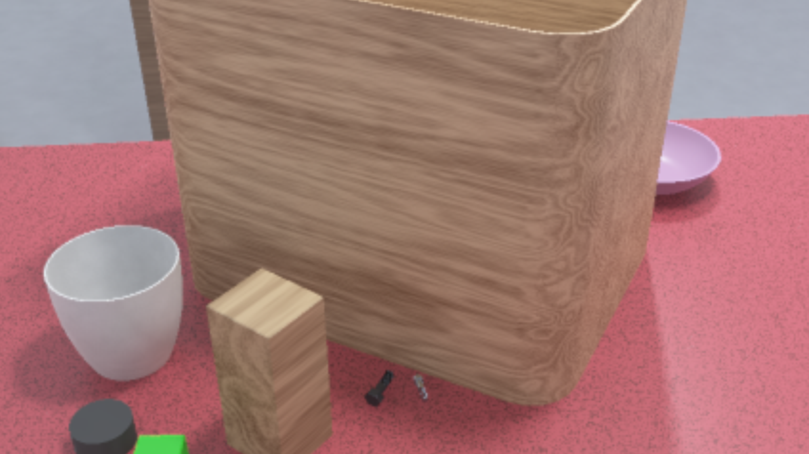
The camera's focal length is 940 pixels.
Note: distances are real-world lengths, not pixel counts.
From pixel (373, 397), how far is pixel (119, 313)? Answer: 20 centimetres
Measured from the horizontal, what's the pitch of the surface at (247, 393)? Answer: 90 degrees
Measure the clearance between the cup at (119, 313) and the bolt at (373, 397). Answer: 16 centimetres
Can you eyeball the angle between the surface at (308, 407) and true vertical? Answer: 0 degrees
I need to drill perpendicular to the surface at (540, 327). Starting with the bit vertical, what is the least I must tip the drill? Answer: 90 degrees
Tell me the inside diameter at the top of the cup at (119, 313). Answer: 10 centimetres
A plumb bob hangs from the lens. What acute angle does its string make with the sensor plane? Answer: 34 degrees
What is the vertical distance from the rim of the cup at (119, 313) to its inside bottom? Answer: 9 centimetres
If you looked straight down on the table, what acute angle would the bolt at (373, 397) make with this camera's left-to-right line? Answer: 66 degrees
